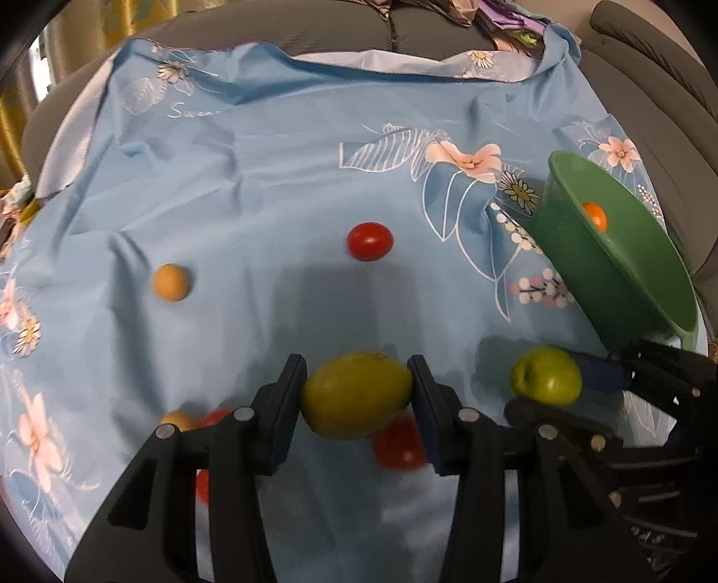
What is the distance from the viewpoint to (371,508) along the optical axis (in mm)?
108

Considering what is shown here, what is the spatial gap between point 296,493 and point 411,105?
43.9 cm

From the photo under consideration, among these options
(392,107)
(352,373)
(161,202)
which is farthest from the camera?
(392,107)

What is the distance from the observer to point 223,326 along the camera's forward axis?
0.503 feet

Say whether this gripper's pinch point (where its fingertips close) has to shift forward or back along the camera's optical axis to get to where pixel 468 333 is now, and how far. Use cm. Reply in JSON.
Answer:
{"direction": "forward", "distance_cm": 3.2}

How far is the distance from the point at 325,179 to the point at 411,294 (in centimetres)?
11.3

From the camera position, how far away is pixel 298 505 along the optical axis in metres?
0.106

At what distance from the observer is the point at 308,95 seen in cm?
33.7

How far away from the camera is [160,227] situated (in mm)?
164

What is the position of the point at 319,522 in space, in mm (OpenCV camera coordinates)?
(-20, 116, 102)

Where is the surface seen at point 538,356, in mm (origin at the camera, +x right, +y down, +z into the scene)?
(83, 30, 106)

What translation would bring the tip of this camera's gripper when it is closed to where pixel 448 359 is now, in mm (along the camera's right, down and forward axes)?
(52, 5, 23)

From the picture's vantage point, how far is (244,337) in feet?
0.497

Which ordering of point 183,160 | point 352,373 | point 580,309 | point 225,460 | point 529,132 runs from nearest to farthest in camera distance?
1. point 225,460
2. point 352,373
3. point 580,309
4. point 183,160
5. point 529,132

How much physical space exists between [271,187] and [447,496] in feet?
0.766

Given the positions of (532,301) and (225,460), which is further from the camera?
(532,301)

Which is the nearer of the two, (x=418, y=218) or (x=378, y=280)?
(x=378, y=280)

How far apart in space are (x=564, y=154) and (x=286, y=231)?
0.256 m

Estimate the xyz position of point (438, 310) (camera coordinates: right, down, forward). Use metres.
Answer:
(0.050, 0.011, 0.170)

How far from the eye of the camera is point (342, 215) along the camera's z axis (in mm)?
201

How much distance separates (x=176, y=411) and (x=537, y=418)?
0.563 feet

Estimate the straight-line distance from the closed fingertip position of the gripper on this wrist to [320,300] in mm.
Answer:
54

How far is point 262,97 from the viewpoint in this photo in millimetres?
332

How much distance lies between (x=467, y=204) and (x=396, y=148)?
8.3cm

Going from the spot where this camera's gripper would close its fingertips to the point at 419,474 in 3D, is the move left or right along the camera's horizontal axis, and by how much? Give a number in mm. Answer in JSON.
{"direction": "right", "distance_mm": 31}

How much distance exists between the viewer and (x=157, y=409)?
11.6 centimetres

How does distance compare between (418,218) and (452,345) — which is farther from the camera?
(418,218)
